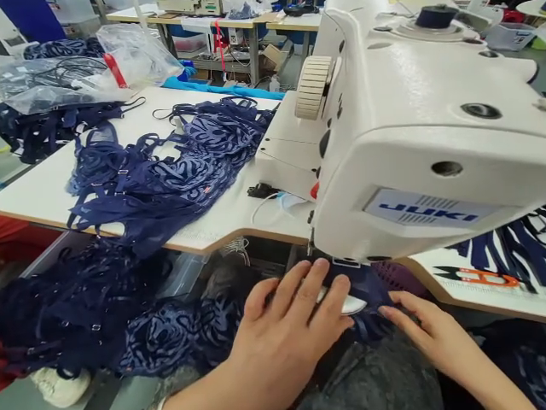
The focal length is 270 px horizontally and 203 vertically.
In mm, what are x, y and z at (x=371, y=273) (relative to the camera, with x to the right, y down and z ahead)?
(103, 91, 311)

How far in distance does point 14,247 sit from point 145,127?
779 mm

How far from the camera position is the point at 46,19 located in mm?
826

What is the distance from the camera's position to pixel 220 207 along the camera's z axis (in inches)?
19.47

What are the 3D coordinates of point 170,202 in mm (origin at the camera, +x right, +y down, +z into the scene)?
(-163, -7, 434)

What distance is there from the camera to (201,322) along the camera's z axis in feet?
1.750

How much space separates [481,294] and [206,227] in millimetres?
420

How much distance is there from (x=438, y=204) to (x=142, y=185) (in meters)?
0.421

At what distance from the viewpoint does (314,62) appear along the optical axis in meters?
0.186

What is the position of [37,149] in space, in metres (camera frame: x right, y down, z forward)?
(-0.597, -0.184, 0.644)

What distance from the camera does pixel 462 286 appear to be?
1.412 ft

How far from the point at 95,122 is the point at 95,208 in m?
0.339

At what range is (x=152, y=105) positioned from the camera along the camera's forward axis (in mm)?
680

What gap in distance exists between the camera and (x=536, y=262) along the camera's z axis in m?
0.453

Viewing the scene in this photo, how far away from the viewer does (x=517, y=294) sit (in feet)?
1.412

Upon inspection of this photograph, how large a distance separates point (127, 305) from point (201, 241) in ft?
1.182

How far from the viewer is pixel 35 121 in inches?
23.76

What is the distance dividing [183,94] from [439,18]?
0.726m
